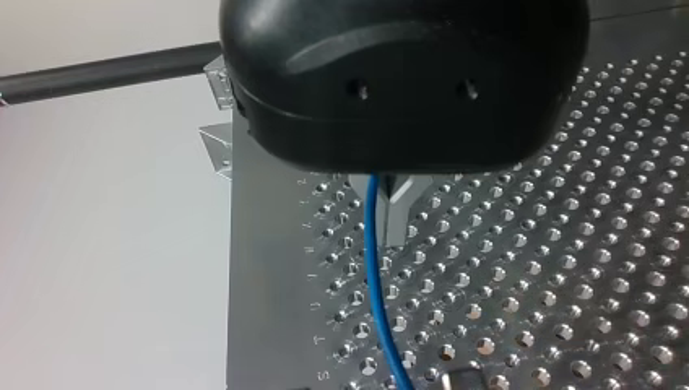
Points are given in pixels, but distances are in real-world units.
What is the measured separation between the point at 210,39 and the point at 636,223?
44.2cm

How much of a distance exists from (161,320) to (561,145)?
0.924 ft

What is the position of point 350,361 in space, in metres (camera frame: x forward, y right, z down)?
(0.251, 0.000, 0.077)

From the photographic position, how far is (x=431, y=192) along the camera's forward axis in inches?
12.69

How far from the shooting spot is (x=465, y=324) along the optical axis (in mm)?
258

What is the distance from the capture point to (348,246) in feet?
0.989

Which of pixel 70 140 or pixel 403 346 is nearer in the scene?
pixel 403 346

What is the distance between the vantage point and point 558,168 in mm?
325

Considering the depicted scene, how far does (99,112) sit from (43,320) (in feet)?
0.733

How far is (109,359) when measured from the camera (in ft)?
0.904

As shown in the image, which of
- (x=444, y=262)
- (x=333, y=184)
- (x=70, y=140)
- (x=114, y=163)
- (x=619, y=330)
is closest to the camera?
(x=619, y=330)

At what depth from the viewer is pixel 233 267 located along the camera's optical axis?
298 millimetres

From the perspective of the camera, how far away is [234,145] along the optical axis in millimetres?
374

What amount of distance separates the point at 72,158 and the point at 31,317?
0.155m

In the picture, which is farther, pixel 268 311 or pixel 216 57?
pixel 216 57

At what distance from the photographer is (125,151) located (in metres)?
0.406

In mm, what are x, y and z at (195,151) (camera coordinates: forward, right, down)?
(398, -124, -47)

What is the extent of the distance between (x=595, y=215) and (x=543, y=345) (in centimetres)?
9.8

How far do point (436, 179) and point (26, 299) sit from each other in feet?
0.895

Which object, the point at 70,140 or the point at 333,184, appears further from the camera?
the point at 70,140

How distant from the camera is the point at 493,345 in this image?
250mm

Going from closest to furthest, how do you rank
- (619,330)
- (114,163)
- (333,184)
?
1. (619,330)
2. (333,184)
3. (114,163)

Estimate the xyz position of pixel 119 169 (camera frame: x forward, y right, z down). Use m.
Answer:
(0.391, -0.182, -0.032)
